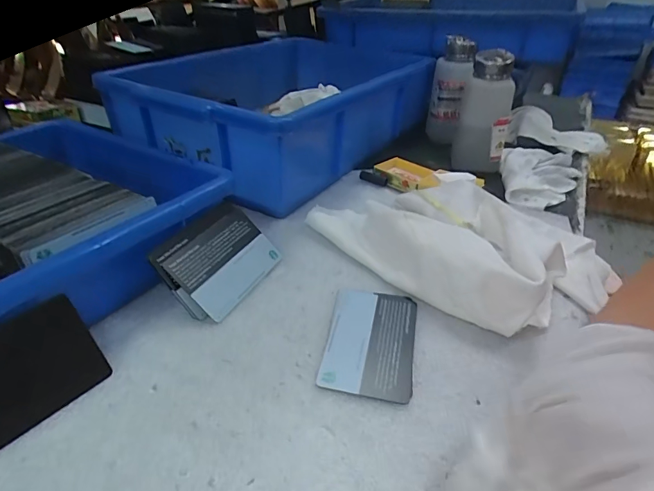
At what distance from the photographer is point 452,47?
0.50m

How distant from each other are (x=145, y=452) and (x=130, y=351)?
71mm

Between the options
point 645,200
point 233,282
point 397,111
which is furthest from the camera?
point 645,200

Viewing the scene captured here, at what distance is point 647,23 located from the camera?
2.10 meters

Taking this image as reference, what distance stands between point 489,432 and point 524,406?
0.067 ft

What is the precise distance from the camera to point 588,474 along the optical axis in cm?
15.1

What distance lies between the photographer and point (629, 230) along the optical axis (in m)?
1.75

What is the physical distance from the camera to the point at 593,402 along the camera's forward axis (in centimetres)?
16.8

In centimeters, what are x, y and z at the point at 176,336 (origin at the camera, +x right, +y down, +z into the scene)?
(-9.7, 5.9, 26.6)

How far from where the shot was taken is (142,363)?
24.7 centimetres

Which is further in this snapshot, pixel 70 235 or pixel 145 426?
pixel 70 235

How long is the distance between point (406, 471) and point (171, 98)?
32.8cm

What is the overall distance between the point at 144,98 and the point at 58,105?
0.635 feet

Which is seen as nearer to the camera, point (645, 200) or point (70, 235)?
point (70, 235)

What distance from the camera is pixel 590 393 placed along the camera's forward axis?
0.17 m

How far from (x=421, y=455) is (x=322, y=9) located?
0.63 meters

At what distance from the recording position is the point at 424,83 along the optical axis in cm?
53.4

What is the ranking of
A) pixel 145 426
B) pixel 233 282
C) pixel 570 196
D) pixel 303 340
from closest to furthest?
pixel 145 426 < pixel 303 340 < pixel 233 282 < pixel 570 196

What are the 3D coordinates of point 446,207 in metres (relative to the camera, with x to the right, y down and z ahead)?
(0.101, -0.032, 0.346)

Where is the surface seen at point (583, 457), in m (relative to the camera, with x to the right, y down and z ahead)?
(0.096, 0.079, 0.154)

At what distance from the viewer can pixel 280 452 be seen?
0.20 metres

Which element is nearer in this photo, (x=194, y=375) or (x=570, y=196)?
(x=194, y=375)

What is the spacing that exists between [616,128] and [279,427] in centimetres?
266.6
